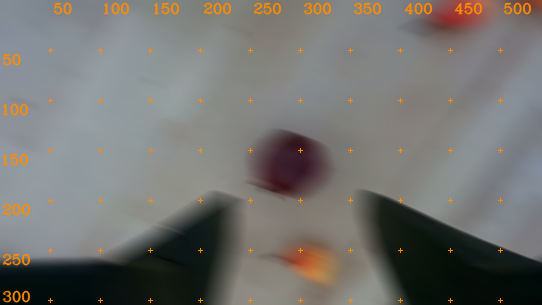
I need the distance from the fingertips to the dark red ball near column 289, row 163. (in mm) 88 mm
